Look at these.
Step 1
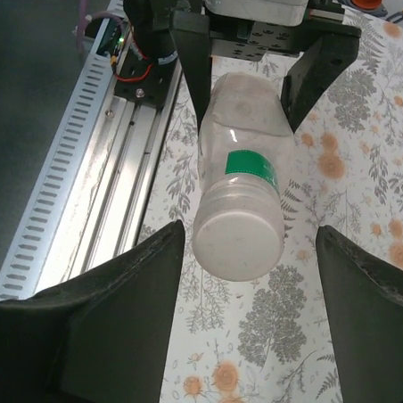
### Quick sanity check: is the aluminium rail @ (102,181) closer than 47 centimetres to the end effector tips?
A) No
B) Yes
B)

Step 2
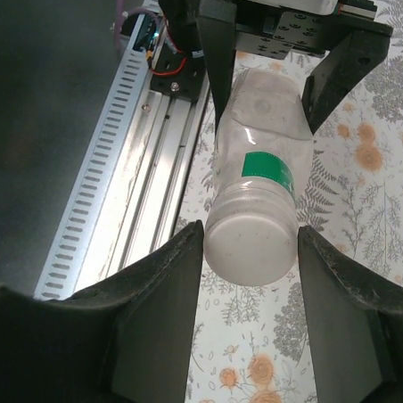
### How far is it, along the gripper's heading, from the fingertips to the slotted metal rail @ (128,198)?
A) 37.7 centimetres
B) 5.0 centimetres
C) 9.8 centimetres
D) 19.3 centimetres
D)

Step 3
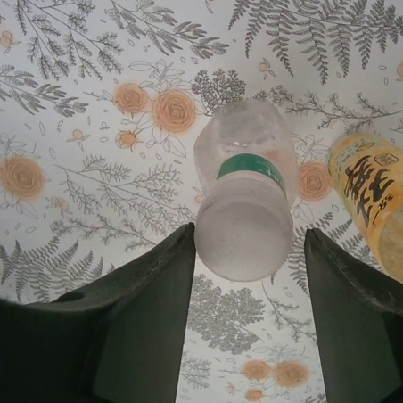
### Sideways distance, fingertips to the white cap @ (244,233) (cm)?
Left 0.2 centimetres.

